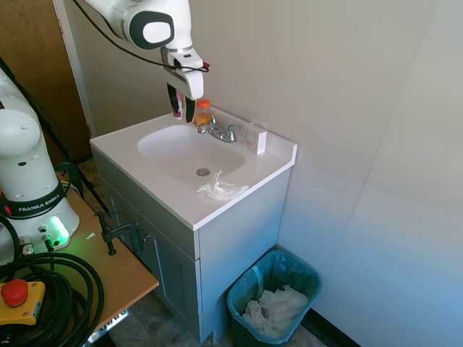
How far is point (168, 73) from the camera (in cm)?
83.7
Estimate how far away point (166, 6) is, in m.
0.67
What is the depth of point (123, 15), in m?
0.66
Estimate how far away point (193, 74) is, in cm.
74.9
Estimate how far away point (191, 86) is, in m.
0.76
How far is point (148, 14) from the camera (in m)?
0.64
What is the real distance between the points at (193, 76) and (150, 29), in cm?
15.0
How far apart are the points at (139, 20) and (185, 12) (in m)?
0.12
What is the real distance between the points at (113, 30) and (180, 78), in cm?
19.8
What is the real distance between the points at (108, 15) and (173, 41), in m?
0.17
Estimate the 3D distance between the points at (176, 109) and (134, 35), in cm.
30.1
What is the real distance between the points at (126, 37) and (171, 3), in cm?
13.2
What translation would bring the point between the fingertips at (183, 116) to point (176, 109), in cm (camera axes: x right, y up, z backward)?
-2.7, 2.5, -1.9
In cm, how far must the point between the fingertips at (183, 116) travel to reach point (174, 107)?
4.4
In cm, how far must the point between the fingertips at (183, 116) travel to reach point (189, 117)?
5.4
